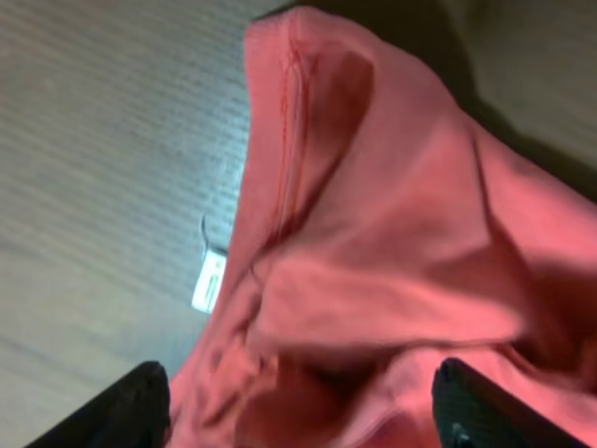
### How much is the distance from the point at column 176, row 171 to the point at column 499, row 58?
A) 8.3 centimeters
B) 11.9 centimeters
B

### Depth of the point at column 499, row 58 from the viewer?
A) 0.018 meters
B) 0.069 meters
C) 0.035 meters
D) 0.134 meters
D

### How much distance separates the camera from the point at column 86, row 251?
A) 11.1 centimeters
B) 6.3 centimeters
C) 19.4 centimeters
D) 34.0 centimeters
C

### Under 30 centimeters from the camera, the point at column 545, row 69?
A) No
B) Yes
B

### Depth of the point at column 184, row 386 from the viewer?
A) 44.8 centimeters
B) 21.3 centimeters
B

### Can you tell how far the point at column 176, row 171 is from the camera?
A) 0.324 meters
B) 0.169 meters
B

